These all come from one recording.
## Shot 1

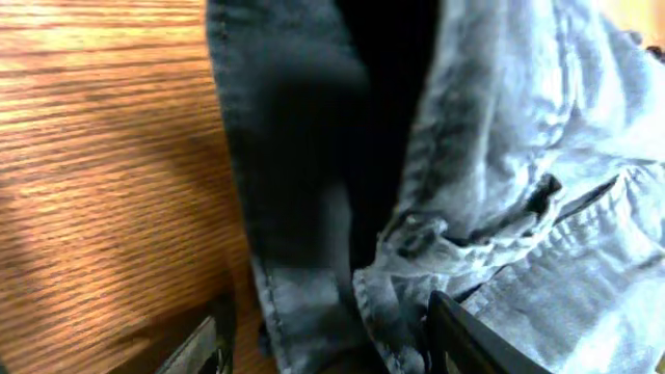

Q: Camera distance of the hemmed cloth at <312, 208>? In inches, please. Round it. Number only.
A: 4
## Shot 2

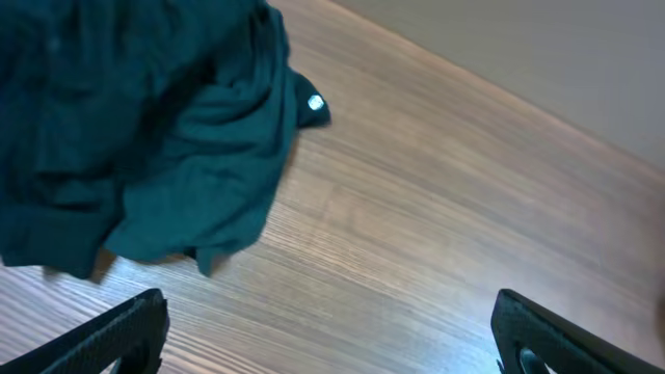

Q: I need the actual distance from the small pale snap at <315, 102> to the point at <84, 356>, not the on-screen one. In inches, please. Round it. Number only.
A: 16
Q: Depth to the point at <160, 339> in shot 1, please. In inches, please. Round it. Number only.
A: 3
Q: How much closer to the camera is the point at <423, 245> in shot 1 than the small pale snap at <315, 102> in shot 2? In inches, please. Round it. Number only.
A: 13
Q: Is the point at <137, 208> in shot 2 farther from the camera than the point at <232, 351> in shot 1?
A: yes
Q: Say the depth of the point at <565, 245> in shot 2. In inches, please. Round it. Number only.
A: 19
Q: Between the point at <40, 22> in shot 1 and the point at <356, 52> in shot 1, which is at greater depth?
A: point at <356, 52> in shot 1
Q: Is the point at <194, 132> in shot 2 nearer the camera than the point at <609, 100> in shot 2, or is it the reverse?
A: point at <194, 132> in shot 2
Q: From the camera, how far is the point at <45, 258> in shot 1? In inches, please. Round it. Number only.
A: 3
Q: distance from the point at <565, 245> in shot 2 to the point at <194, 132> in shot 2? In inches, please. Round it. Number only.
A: 21
